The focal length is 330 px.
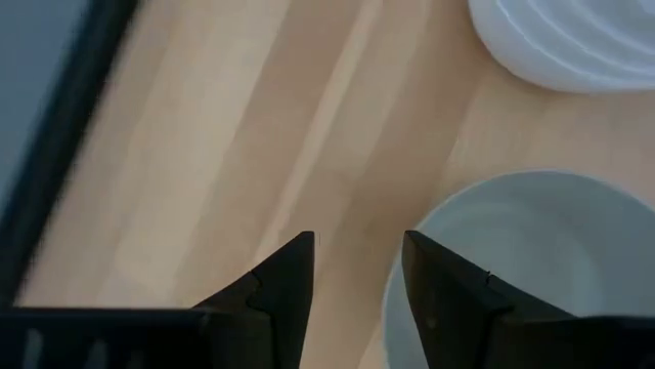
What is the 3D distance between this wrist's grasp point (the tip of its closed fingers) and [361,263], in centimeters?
12.3

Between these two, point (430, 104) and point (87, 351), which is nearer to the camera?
point (87, 351)

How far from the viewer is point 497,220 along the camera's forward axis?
0.22 m

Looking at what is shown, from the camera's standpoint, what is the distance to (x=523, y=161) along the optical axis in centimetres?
22.4

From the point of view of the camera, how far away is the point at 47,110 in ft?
0.72

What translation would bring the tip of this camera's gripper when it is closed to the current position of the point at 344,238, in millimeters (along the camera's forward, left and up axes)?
(118, 1, -16)

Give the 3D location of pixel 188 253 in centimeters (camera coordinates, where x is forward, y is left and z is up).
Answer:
(23.2, 10.0, -4.6)

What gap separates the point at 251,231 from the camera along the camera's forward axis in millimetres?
231

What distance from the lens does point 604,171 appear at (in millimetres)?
221

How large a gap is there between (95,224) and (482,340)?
26.3 cm

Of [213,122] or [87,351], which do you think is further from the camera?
[213,122]

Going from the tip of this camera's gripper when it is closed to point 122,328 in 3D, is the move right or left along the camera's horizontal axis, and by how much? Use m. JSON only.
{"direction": "left", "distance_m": 0.032}

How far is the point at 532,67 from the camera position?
0.671 ft

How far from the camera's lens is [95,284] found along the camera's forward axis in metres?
0.23

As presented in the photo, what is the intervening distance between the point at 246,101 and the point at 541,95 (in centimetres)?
20.3

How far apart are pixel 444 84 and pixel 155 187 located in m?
0.21

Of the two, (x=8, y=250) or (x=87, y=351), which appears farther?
(x=8, y=250)

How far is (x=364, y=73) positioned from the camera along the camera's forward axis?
0.23 meters

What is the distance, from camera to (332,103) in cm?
23.0

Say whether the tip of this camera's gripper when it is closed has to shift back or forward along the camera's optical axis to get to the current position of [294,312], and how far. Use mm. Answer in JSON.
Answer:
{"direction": "back", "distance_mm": 37}

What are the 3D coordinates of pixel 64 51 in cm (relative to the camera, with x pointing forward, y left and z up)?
(22.5, 18.2, 9.3)

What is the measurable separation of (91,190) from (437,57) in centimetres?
26.2

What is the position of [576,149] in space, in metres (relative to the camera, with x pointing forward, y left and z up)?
(0.222, -0.166, 0.026)

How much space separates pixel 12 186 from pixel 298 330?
25.3 centimetres
